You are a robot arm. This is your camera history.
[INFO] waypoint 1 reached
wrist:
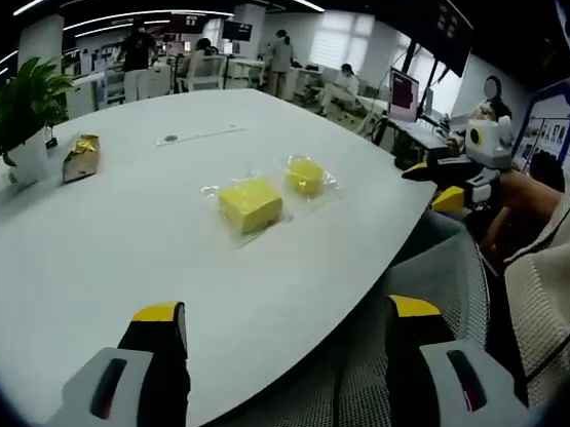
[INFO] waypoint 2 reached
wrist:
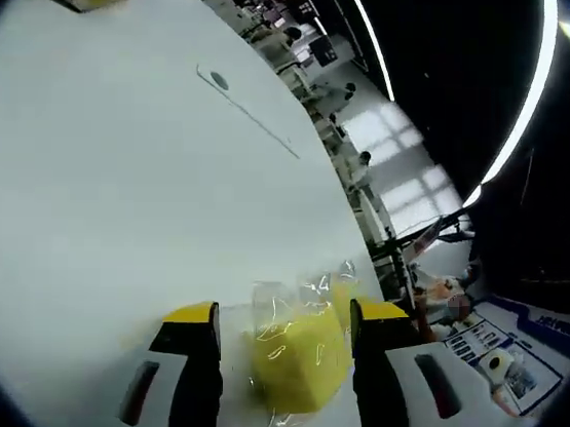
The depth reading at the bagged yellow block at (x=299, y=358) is 11.6 cm.
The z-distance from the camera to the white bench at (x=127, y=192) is 10.8 cm.
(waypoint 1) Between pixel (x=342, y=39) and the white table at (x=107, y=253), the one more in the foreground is the white table at (x=107, y=253).
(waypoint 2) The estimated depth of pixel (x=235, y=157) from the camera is 24.2 cm.
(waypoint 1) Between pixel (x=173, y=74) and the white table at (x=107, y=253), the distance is 336.7 cm.
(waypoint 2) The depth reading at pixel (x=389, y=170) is 468.7 cm.
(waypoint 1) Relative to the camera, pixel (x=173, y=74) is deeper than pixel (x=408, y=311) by 236.3 cm.
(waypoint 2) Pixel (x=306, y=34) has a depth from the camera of 486.6 cm.
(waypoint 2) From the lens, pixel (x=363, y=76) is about 524.7 cm away.
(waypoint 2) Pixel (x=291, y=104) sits 76.5 cm from the camera.
